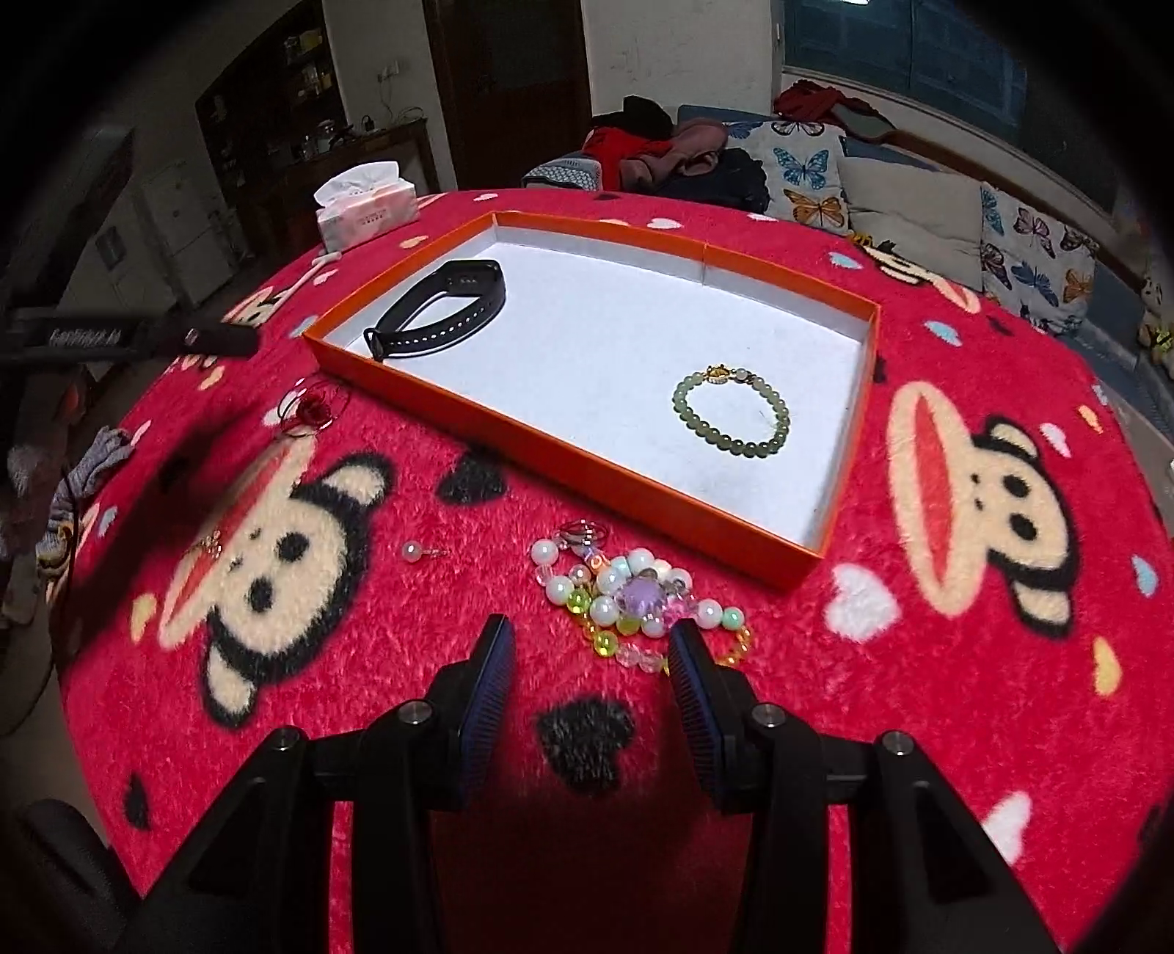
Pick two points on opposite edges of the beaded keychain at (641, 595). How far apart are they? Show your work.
Actual span ≈ 3.8 cm
Edge pixels: (607, 657), (661, 559)
Span in the image = sqrt((661 - 607)^2 + (657 - 559)^2) = 112 px
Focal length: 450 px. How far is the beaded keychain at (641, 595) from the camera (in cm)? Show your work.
Depth = focal length * actual span / span in the image = 450 * 3.8 / 112 = 15.3 cm
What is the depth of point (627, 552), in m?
0.165
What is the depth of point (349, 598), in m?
0.156
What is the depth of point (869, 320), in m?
0.215
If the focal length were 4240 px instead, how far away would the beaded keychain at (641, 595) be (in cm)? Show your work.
Depth = focal length * actual span / span in the image = 4240 * 3.8 / 112 = 143.9 cm
